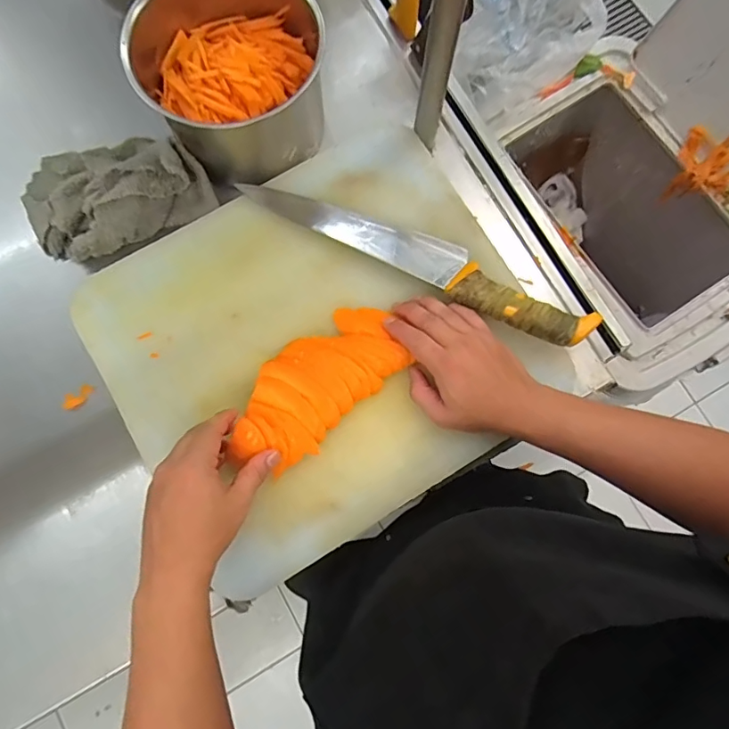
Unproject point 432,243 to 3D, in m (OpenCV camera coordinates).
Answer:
(0.067, -0.119, 0.492)

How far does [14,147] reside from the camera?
1.814ft

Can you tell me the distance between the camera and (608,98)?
77.5 centimetres

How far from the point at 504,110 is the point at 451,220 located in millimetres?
345

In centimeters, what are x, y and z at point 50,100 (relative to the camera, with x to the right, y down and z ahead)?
(-35.2, -29.6, 55.8)

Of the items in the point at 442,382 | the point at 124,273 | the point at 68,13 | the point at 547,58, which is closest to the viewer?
the point at 442,382

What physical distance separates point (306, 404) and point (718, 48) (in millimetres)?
726

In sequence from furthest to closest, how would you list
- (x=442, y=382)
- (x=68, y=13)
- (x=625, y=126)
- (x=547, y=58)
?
(x=625, y=126)
(x=547, y=58)
(x=68, y=13)
(x=442, y=382)

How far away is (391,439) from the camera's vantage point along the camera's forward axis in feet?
1.53

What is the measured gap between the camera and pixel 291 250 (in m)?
0.49

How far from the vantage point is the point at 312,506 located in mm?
453

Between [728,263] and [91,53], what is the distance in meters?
0.92

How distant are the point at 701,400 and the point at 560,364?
1128mm

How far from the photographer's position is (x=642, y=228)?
0.88 m

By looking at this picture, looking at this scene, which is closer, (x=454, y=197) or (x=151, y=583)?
(x=151, y=583)

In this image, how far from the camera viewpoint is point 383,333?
0.47m

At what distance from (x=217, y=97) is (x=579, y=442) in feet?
1.50

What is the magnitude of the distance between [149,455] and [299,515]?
15.2 centimetres

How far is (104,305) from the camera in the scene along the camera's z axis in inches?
18.67

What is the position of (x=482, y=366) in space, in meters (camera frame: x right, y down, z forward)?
(0.100, 0.002, 0.423)

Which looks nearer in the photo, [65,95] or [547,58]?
[65,95]

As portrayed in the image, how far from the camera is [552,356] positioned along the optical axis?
1.596ft

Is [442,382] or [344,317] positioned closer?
[442,382]
